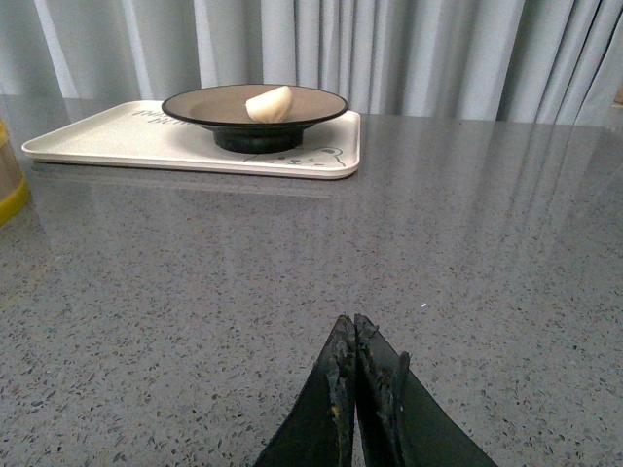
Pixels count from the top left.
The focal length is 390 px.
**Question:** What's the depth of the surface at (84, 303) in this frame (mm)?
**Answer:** 226 mm

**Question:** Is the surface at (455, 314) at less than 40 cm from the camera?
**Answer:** Yep

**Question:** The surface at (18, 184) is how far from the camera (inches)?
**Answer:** 13.0 in

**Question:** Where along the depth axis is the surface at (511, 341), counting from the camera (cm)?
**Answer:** 20.6 cm

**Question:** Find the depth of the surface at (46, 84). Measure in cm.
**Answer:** 74.6 cm

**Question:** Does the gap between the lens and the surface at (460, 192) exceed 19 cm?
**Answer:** Yep

